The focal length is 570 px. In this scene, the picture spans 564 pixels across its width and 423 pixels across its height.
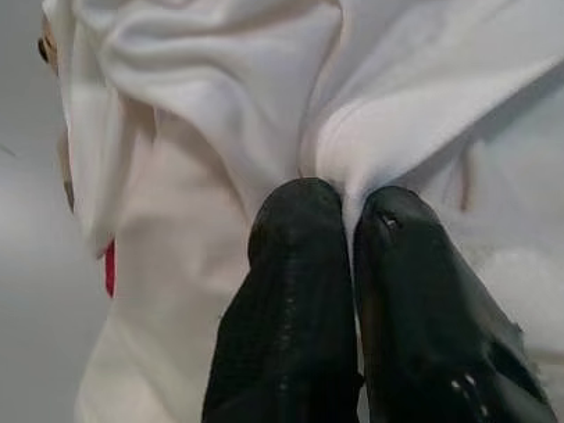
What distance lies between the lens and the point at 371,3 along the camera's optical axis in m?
0.106

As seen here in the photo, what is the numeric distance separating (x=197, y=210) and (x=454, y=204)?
51mm

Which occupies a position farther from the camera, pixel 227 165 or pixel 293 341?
pixel 227 165

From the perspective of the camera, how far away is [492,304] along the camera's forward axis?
0.069 metres

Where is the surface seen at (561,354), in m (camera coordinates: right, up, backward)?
(0.047, -0.024, -0.095)

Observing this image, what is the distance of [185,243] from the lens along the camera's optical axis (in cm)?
12.1

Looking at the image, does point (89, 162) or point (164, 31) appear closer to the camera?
point (164, 31)

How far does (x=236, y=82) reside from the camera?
0.107m

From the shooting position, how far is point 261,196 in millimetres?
107

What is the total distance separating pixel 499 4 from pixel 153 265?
0.302 feet

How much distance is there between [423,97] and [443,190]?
18 mm

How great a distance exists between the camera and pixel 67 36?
0.142 metres

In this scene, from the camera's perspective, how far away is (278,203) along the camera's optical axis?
0.087 meters

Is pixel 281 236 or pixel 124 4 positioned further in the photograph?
pixel 124 4

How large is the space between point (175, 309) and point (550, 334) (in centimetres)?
7.9

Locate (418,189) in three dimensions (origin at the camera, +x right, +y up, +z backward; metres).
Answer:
(0.025, 0.004, -0.101)

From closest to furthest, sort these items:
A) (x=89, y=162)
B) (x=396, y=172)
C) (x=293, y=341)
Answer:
1. (x=293, y=341)
2. (x=396, y=172)
3. (x=89, y=162)

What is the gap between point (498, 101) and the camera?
104 mm

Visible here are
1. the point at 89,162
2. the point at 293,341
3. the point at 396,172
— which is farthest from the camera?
the point at 89,162

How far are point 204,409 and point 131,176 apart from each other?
79 millimetres

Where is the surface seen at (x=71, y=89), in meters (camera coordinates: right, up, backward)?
(-0.057, 0.033, -0.151)

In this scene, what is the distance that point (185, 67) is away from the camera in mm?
110

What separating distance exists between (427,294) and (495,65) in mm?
61
